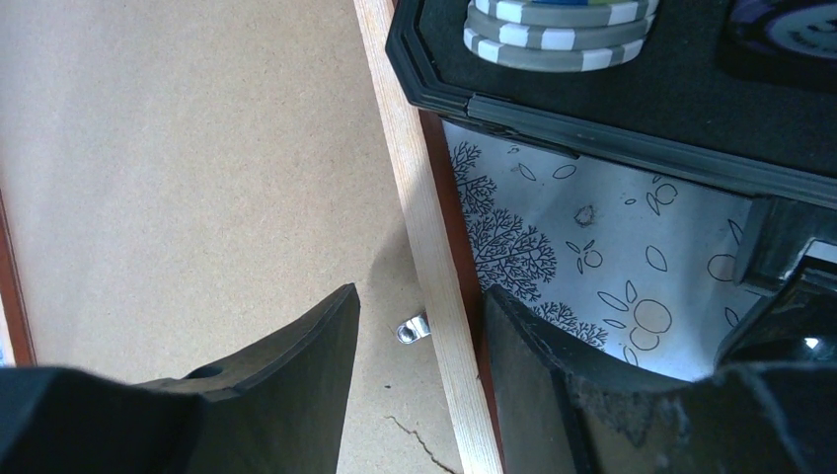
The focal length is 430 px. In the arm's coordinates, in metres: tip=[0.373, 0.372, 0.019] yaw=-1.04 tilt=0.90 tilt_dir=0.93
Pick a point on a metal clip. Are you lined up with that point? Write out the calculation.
Metal clip: at (414, 328)
Where the gripper would land, going straight down: (425, 292)
Gap right in the picture ~ -0.004 m
Gap up in the picture ~ -0.014 m
Picture right, in the arm's axes = (cos(yaw), sin(yaw)) = (cos(-1.04), sin(-1.04)) = (0.506, -0.862)
Picture up, in the arm's axes = (-sin(yaw), cos(yaw)) = (0.862, 0.506)
Move = gap right * picture right + gap up * picture up = -0.004 * (0.506, -0.862) + (-0.014) * (0.862, 0.506) = (-0.014, -0.004) m
New position = tip + move = (0.373, 0.372) + (-0.014, -0.004) = (0.359, 0.368) m
Distance to move = sqrt((-0.014)**2 + (-0.004)**2) = 0.015 m
Lined up (within 0.02 m)? 0.015 < 0.02, so yes
